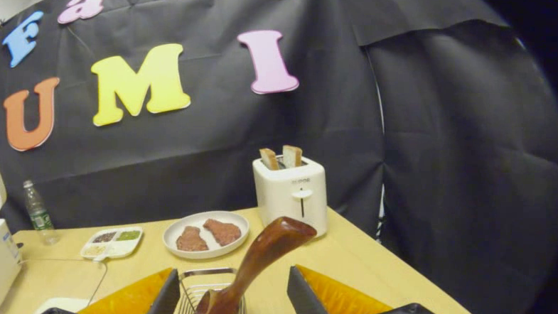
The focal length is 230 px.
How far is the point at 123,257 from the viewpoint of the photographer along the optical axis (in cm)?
36.9

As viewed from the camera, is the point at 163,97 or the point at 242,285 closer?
the point at 242,285

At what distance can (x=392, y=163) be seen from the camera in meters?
0.86

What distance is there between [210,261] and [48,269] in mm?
415

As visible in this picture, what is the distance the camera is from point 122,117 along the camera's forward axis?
62.3 cm

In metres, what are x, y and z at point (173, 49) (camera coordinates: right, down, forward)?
(-0.349, -0.458, 0.672)

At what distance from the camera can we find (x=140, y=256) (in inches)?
15.01

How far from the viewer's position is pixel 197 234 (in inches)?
18.96

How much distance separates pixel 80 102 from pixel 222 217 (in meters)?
0.68

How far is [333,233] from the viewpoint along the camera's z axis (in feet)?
1.51

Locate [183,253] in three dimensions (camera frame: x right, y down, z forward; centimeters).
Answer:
(-18.5, 21.9, 38.5)

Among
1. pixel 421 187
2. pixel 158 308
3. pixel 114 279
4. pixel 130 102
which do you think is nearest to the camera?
pixel 158 308

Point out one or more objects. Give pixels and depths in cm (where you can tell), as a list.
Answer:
- white toaster [290, 189]: 40.8 cm
- plate [206, 234]: 49.1 cm
- dark wooden spoon [257, 258]: 15.8 cm
- thin cable [101, 280]
- bottle [38, 204]: 34.5 cm

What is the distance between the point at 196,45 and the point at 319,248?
0.81m

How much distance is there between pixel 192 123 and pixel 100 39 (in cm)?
58.6

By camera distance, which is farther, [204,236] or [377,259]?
[204,236]

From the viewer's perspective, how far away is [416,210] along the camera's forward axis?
2.466ft

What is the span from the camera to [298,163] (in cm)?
49.4
